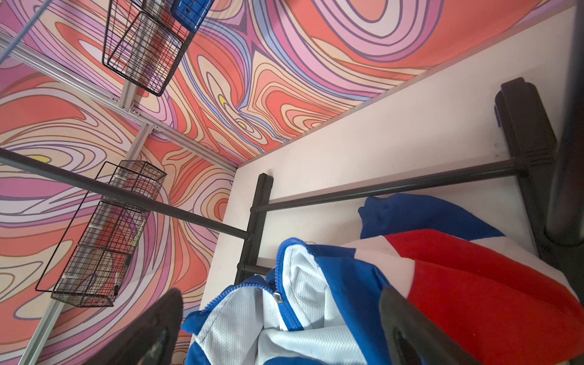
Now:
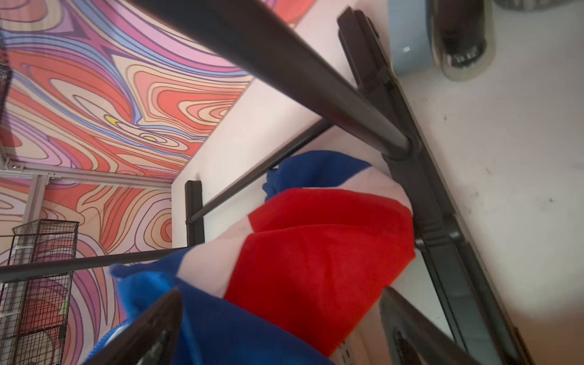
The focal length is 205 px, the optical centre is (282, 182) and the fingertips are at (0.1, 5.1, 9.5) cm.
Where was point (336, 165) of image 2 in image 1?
[457, 219]
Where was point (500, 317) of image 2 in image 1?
out of view
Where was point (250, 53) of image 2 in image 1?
out of view
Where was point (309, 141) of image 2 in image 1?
[429, 187]
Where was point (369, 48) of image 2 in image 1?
[543, 125]
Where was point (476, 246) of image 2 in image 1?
out of view
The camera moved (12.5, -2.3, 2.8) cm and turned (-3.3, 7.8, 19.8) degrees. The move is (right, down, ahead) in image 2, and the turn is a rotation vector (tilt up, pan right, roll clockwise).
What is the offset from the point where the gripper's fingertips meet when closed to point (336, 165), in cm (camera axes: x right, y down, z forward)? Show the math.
Match in image 1: (457, 219)
Lens distortion: small
With the camera's turn undone = (457, 219) rotated by (3.3, -7.8, -19.8) degrees = (414, 153)
Disparity in x = 414 − 336 = 78 px
Pixels from centre = 414 − 282 = 132 px
Depth = (focal length × move right − pixels from centre × move ahead) / disparity = (205 × 12.5 − 132 × 2.8) / 78 = (2562.5 − 369.6) / 78 = 2192.9 / 78 = 28.1 cm
Right of the camera ≈ 7.5 cm
Down from the camera ≈ -2.2 cm
From the fingertips = (right, down, depth) − fingertips = (7.5, -2.2, 28.1) − (0.1, 5.1, 9.5) = (7.4, -7.3, 18.6) cm
Would the fingertips close on that exact spot? no
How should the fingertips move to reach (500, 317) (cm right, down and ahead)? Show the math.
Match in image 1: out of view, so can't triangulate
Estimated depth ≈ 15.0 cm
Right of the camera ≈ 16.1 cm
Down from the camera ≈ 9.2 cm
From the fingertips = (right, down, depth) − fingertips = (16.1, 9.2, 15.0) − (0.1, 5.1, 9.5) = (16.0, 4.1, 5.5) cm
Would the fingertips close on that exact spot? no
